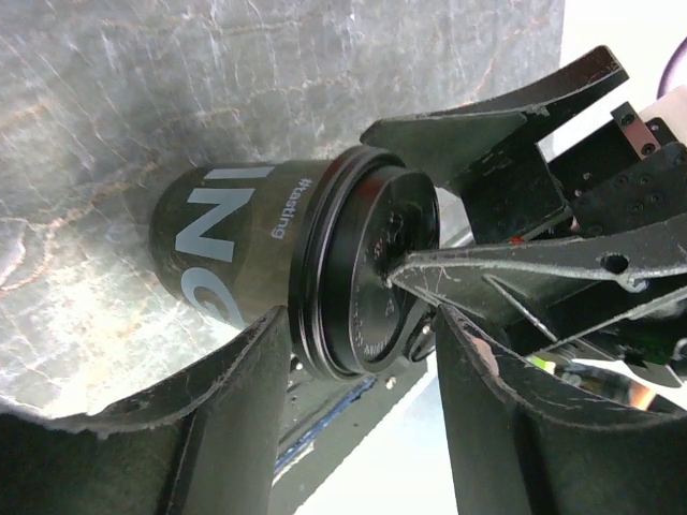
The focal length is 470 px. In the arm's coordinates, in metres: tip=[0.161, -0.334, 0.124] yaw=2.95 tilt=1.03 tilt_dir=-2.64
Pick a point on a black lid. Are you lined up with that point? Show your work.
Black lid: pixel (367, 274)
Where the gripper would land if lowered vertically: (354, 314)
Error right in the picture ≈ 0.008 m
Error up in the picture ≈ 0.012 m
Picture right, in the arm's axes = (cos(yaw), sin(yaw)) = (cos(2.95), sin(2.95)) = (-0.982, 0.190)
Picture up, in the arm's axes = (-sin(yaw), cos(yaw)) = (-0.190, -0.982)
Move = error right * picture right + error up * picture up = 0.008 * (-0.982, 0.190) + 0.012 * (-0.190, -0.982) = (-0.010, -0.010) m
Target = tip + move = (0.161, -0.334) + (-0.010, -0.010) = (0.151, -0.344) m
Length of the move = sqrt((-0.010)^2 + (-0.010)^2) = 0.014 m
Lined up (within 0.02 m)? 0.014 < 0.02, so yes
